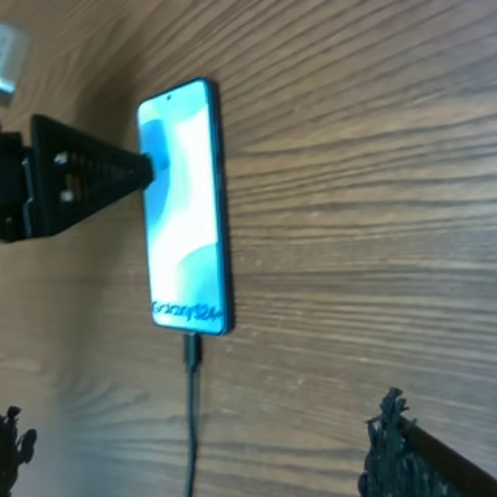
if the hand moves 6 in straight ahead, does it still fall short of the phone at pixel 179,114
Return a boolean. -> True
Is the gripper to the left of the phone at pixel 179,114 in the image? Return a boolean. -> False
